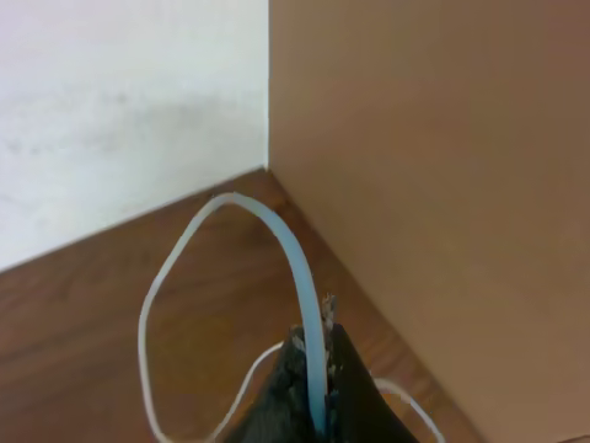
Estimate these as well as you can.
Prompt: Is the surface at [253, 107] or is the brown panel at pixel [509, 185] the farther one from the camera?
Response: The surface at [253, 107]

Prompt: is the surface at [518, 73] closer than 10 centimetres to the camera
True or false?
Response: False

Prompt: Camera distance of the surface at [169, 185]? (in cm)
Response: Around 46.8 centimetres

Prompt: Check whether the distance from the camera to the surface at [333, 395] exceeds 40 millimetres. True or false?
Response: True

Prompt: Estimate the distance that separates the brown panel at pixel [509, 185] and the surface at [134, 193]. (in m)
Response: Around 0.373 metres

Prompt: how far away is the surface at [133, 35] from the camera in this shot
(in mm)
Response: Around 326 millimetres

